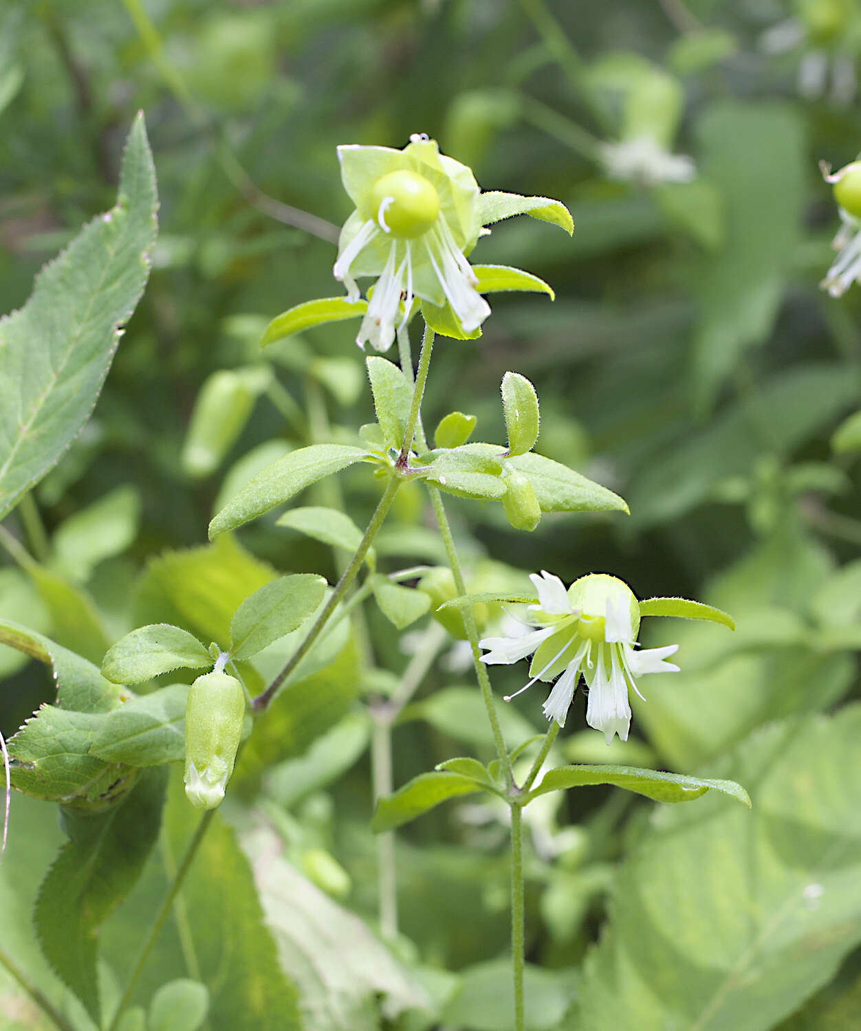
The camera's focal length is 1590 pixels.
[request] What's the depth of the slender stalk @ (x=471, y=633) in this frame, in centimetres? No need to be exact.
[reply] around 18 centimetres
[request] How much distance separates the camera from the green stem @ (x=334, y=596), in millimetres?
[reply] around 179 millimetres
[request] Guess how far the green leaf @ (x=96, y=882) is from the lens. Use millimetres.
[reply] around 192 millimetres
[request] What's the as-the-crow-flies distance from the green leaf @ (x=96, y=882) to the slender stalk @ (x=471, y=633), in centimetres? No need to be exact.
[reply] around 6 centimetres
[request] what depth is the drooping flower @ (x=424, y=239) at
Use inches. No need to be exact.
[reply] around 7 inches
